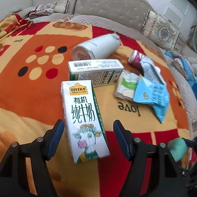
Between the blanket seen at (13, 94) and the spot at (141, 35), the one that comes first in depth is the blanket seen at (13, 94).
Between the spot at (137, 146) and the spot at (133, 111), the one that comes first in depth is the spot at (137, 146).
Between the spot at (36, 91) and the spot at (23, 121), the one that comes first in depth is the spot at (23, 121).
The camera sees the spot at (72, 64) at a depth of 14.2 centimetres.
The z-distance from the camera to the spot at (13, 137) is 9.8 centimetres.
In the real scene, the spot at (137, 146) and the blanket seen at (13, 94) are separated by 22.4 centimetres, point to point.
